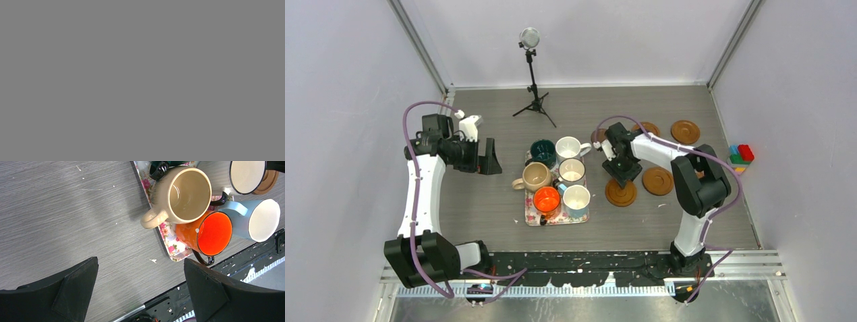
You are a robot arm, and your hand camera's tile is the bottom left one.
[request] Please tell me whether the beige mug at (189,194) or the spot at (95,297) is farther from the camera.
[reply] the spot at (95,297)
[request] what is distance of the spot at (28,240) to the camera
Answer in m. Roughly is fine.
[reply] about 0.26 m
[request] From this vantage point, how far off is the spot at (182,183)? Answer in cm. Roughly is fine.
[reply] about 28 cm
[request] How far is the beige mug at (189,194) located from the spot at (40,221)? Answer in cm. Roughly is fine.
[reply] about 28 cm
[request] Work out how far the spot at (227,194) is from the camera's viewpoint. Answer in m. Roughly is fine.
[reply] about 0.27 m
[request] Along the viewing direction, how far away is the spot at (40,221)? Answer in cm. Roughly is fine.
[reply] about 26 cm
